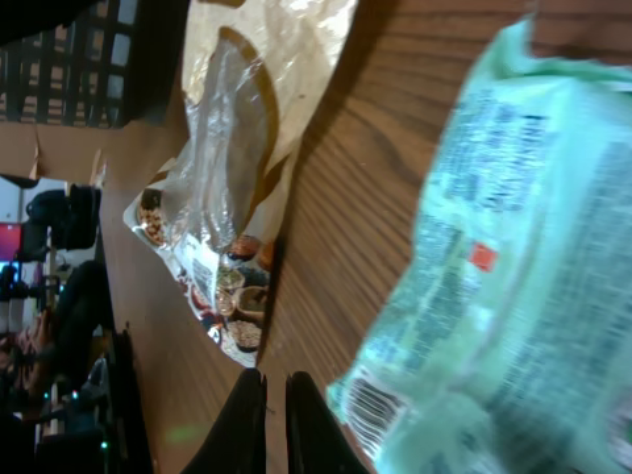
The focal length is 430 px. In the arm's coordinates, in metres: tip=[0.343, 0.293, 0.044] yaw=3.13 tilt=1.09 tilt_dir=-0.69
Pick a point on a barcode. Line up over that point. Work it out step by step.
Barcode: pixel (375, 408)
Going straight down, the gripper lands at: (381, 380)
Gap right in the image: about -0.005 m
Gap up in the image: about -0.009 m
Image right, in the arm's axes = (cos(yaw), sin(yaw)) = (cos(3.13), sin(3.13)) = (-1.000, 0.012)
Image up, in the arm's axes = (-sin(yaw), cos(yaw)) = (-0.012, -1.000)
Move = gap right * image right + gap up * image up = -0.005 * (-1.000, 0.012) + (-0.009) * (-0.012, -1.000) = (0.005, 0.009) m
Goal = tip + move = (0.343, 0.293) + (0.005, 0.009) = (0.348, 0.302) m
Distance to move = sqrt(0.005^2 + 0.009^2) = 0.010 m
Lined up to begin with (within 0.02 m)? 0.010 < 0.02, so yes
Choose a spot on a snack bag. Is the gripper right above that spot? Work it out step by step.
Snack bag: pixel (533, 368)
Going straight down, the gripper lands at: (381, 380)
Gap right in the image: about 0.039 m
Gap up in the image: about 0.007 m
Image right, in the arm's axes = (cos(yaw), sin(yaw)) = (cos(3.13), sin(3.13)) = (-1.000, 0.012)
Image up, in the arm's axes = (-sin(yaw), cos(yaw)) = (-0.012, -1.000)
Move = gap right * image right + gap up * image up = 0.039 * (-1.000, 0.012) + 0.007 * (-0.012, -1.000) = (-0.039, -0.007) m
Goal = tip + move = (0.343, 0.293) + (-0.039, -0.007) = (0.304, 0.286) m
Distance to move = sqrt((-0.039)^2 + (-0.007)^2) = 0.040 m
Lined up (within 0.02 m)? 0.040 >= 0.02, so no
